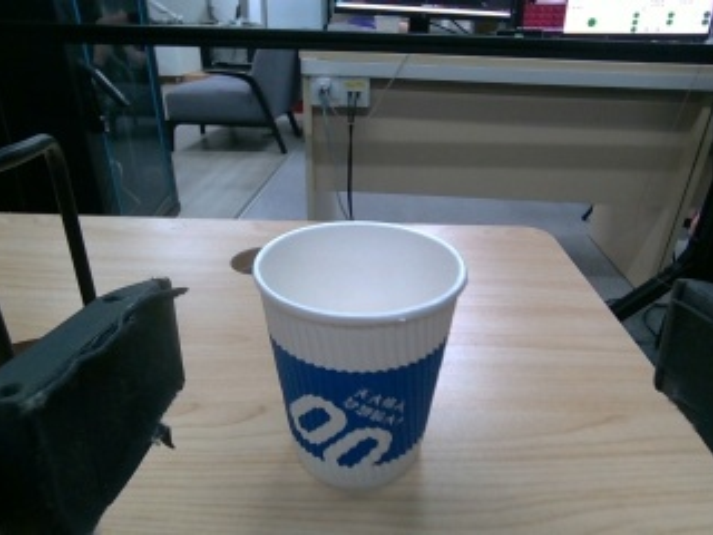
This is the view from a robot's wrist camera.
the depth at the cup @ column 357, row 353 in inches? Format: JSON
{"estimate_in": 6}
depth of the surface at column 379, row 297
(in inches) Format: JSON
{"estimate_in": 9}
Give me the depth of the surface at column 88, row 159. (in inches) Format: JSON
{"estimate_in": 55}
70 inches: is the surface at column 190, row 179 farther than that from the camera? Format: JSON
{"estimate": true}
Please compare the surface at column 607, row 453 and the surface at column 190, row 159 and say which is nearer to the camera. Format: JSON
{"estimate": "surface at column 607, row 453"}
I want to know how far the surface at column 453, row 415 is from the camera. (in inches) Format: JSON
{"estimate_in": 9}
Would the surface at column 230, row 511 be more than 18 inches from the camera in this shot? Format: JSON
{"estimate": false}
